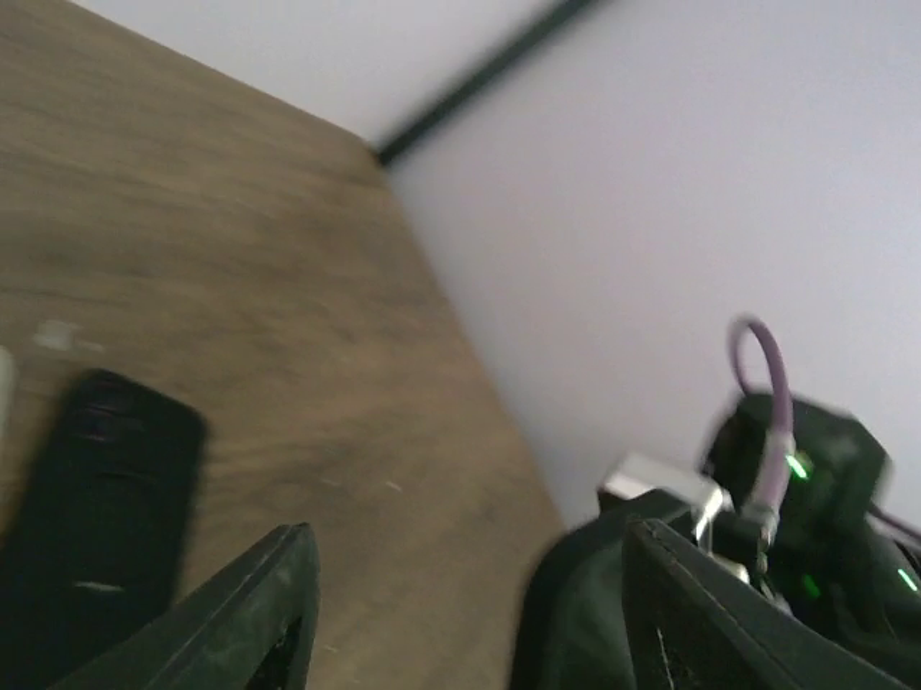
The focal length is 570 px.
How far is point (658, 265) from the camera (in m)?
0.696
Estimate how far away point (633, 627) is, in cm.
8.9
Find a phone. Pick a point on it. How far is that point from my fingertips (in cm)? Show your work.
Where the fingertips would meet: pixel (469, 555), depth ≈ 9.5 cm
Phone: pixel (91, 554), depth ≈ 23.9 cm
Forward = object depth - fingertip depth = 23.9 - 9.5 = 14.4 cm
Right of the fingertips ≈ -16.2 cm
Down from the fingertips ≈ 5.3 cm
Total distance = sqrt(forward^2 + right^2 + down^2) = sqrt(14.4^2 + (-16.2)^2 + 5.3^2) = 22.3 cm
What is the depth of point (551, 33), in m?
0.720
